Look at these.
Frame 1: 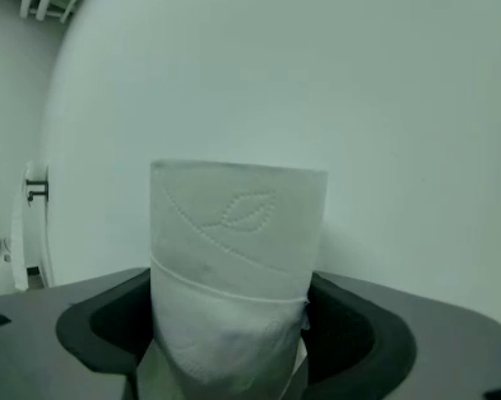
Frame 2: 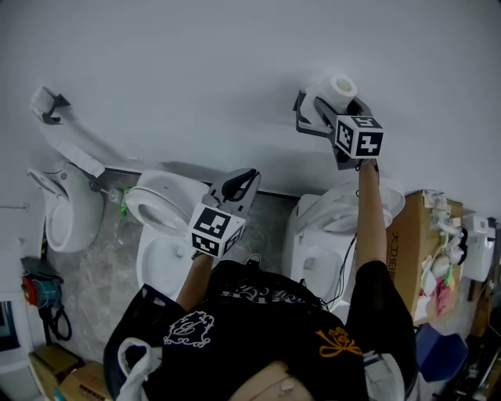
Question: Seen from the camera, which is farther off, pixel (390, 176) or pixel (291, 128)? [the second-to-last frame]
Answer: pixel (291, 128)

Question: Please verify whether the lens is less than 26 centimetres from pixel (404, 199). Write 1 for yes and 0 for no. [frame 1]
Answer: 1

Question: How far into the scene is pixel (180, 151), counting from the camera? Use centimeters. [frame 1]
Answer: 19.0

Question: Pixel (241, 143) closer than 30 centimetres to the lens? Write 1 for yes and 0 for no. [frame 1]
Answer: 1

